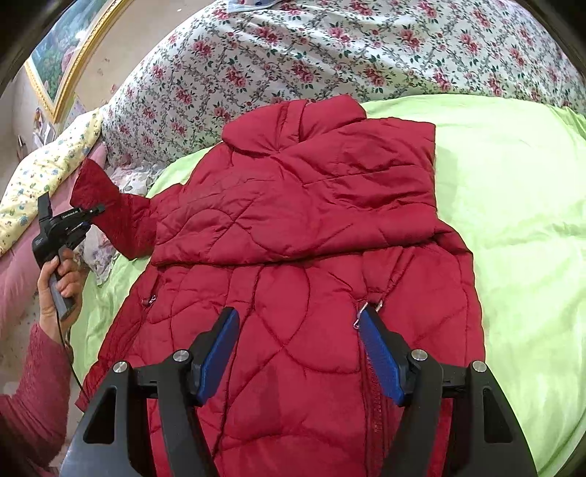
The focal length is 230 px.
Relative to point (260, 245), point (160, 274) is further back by 2.9 inches.
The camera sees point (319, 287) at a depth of 8.1 inches.
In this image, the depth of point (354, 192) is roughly 9.2 inches.
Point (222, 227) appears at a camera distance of 10.7 inches.
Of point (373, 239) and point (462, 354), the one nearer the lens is point (462, 354).
